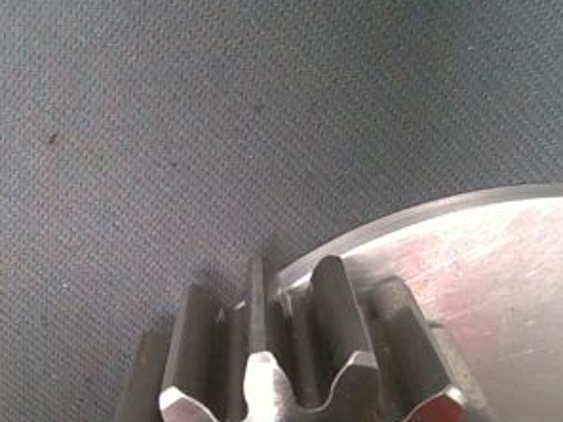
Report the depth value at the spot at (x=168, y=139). Roughly 10.8 centimeters from the viewpoint.
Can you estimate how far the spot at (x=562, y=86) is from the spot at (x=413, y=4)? 2.4 centimeters or so.
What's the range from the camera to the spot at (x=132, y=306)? Roughly 11.5 centimeters.
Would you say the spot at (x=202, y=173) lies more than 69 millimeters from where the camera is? yes
